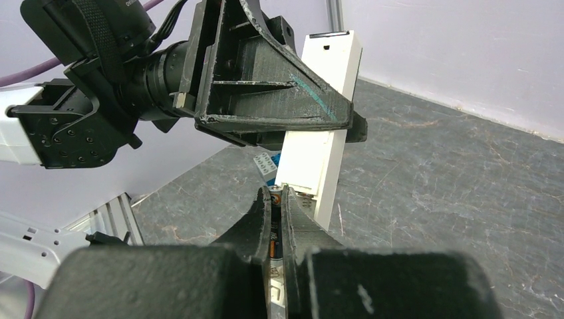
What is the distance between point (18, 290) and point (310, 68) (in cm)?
74.5

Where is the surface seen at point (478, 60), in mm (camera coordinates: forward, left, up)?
(587, -408, 205)

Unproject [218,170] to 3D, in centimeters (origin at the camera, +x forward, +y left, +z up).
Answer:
(68.9, 14.9, -2.5)

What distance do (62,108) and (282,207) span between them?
22.5 centimetres

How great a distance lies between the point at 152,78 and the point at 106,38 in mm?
38

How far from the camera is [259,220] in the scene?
9.7 cm

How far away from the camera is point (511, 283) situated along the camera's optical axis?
37.4cm

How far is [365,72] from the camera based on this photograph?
860 mm

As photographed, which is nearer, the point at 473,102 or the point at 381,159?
the point at 381,159

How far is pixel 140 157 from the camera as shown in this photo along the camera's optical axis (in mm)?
697

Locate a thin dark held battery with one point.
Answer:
[273,249]

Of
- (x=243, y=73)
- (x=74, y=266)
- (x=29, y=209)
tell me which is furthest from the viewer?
(x=29, y=209)

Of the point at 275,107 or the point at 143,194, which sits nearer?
the point at 275,107

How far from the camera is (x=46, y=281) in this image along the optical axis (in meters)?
0.348

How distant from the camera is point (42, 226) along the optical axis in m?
0.356

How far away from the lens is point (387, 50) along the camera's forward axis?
2.482ft

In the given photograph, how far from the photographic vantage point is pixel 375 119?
2.266ft

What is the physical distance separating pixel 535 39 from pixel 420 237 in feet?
1.322
